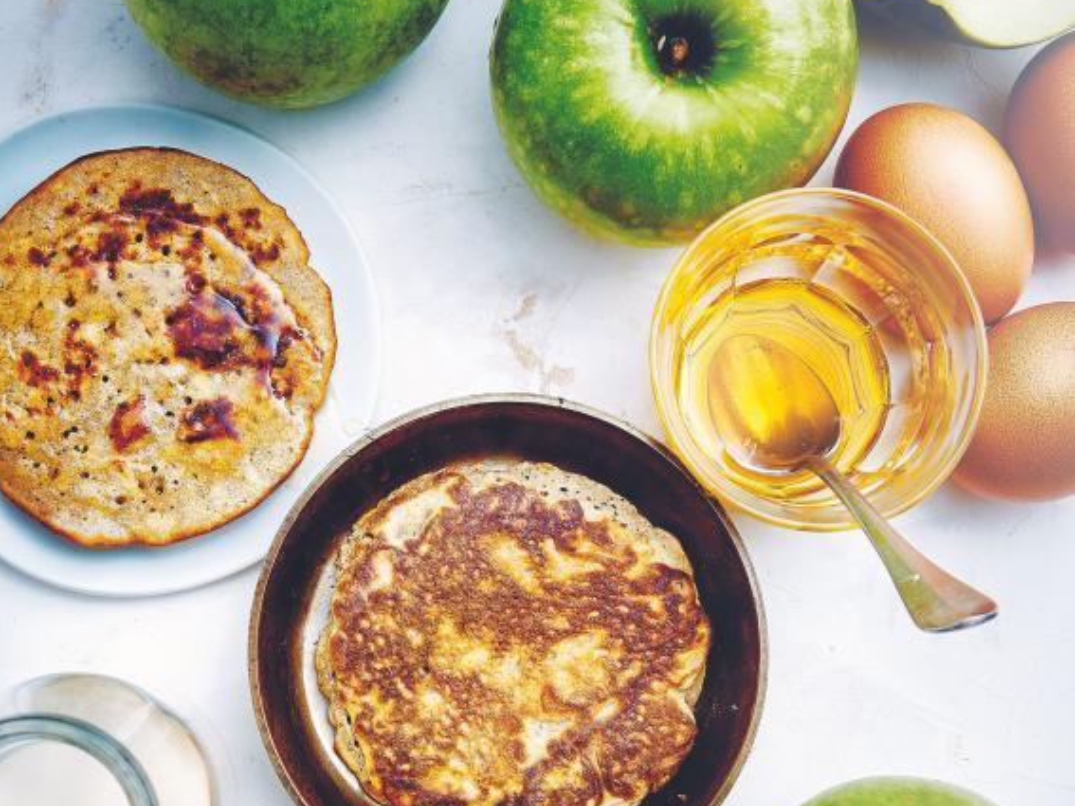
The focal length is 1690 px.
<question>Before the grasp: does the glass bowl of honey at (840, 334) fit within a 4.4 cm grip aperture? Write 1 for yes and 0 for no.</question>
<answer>0</answer>
